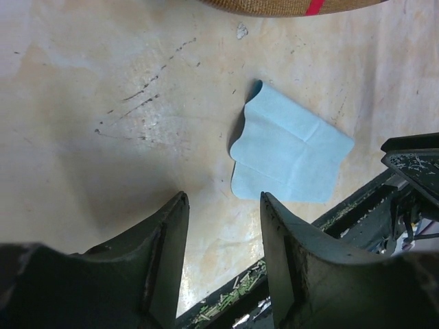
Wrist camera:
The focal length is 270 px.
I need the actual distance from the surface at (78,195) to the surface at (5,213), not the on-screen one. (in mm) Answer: approx. 26 millimetres
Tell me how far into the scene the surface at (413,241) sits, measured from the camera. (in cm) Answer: approx. 44.4 centimetres
